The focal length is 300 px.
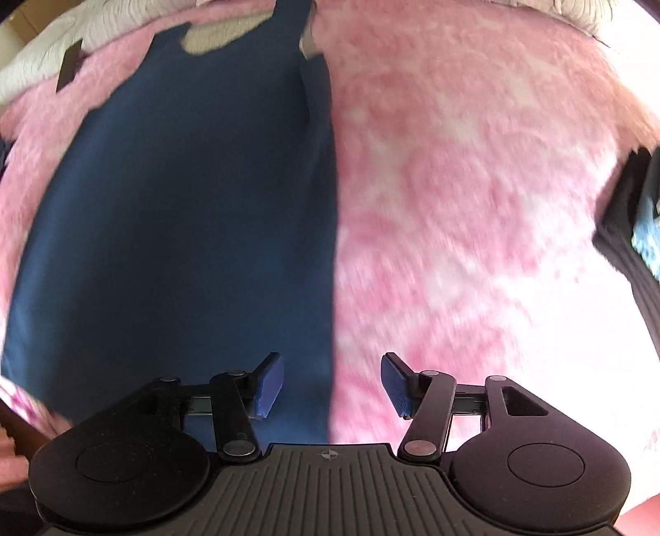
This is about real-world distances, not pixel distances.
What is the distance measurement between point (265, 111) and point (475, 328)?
33.6 centimetres

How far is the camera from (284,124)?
1.072ft

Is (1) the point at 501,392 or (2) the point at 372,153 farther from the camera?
(2) the point at 372,153

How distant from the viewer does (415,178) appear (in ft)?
0.961

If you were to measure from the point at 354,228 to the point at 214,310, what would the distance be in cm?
14.7

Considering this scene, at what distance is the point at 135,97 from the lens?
0.379 meters

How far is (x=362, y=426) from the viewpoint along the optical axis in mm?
237

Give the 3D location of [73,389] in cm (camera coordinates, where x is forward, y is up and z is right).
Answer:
(26.7, -10.5, -28.0)

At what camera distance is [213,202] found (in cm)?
30.4

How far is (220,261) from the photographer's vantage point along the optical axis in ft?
0.938

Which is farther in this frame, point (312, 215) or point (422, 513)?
point (312, 215)

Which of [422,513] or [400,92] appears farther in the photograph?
[400,92]

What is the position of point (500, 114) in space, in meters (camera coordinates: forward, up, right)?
(0.305, 0.233, 0.231)

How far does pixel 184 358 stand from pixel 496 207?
0.334 metres

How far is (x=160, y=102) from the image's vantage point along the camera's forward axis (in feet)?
1.204

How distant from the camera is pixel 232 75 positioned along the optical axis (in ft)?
1.194

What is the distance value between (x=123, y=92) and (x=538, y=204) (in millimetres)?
647

